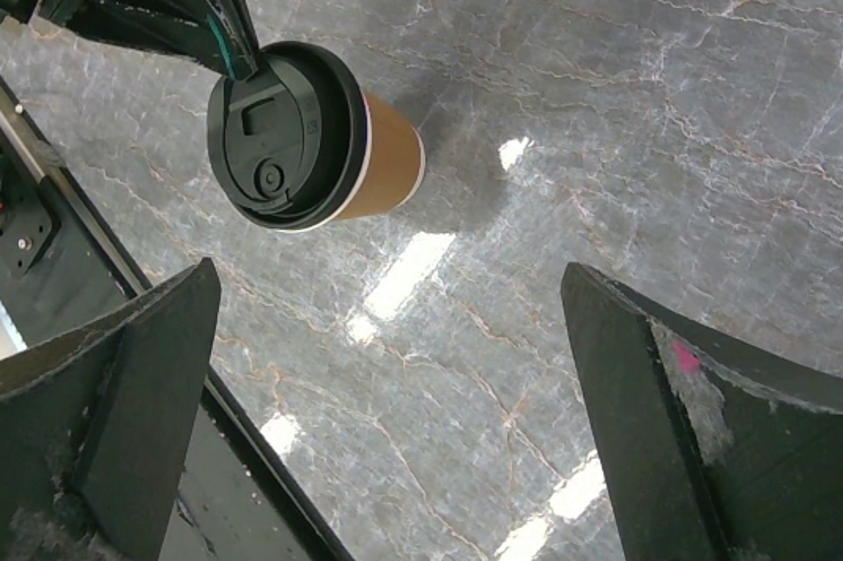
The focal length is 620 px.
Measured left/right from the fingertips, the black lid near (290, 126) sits 4.4 centimetres to the left.
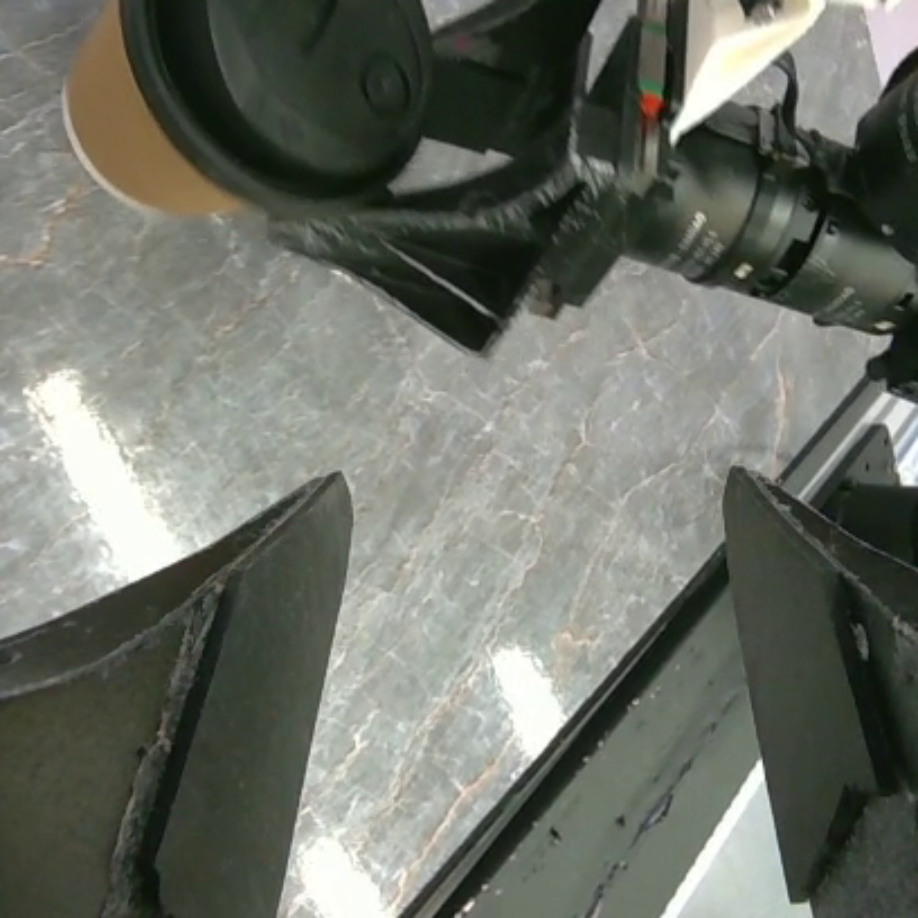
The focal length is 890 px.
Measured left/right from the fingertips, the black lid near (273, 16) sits 6.4 centimetres to the left.
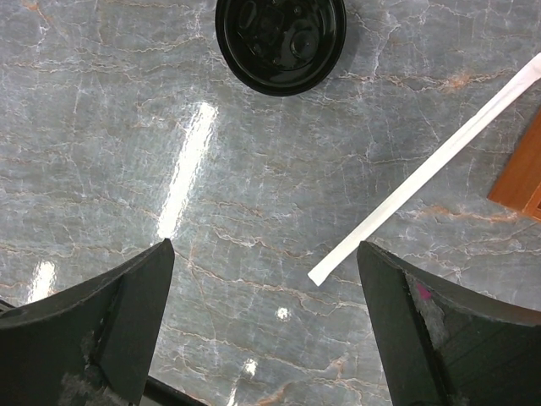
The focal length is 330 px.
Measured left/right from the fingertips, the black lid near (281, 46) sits 1.2 centimetres to the right.
